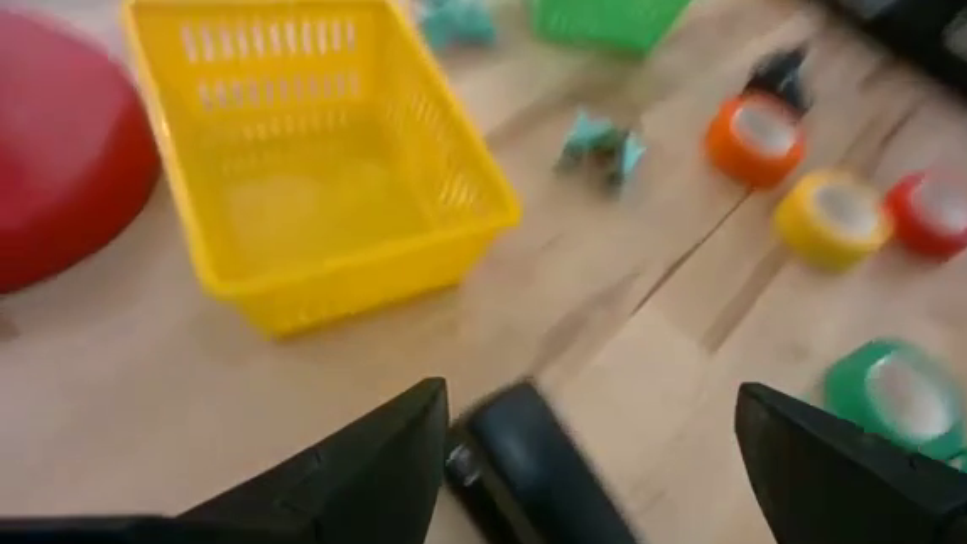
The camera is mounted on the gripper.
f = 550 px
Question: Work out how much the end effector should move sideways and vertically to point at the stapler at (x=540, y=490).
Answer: left by 1.1 centimetres, down by 5.2 centimetres

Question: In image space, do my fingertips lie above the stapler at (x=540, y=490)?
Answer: yes

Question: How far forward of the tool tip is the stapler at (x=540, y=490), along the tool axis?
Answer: around 4.0 centimetres

